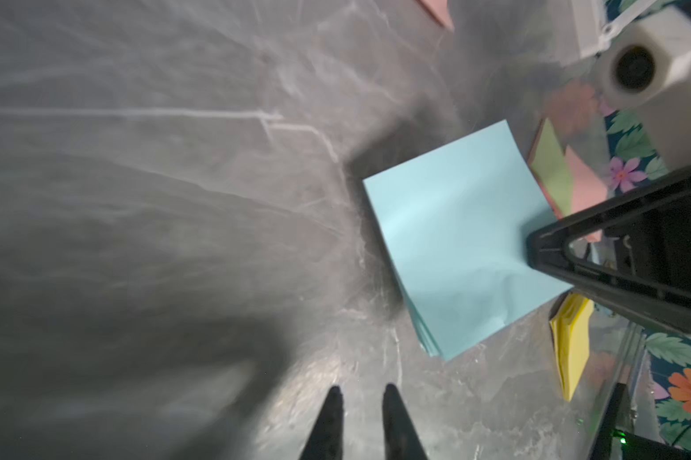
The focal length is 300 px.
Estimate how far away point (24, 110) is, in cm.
7.0
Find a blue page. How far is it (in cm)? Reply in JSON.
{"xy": [460, 203], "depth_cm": 14.4}
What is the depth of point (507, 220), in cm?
14.6
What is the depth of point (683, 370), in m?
0.532
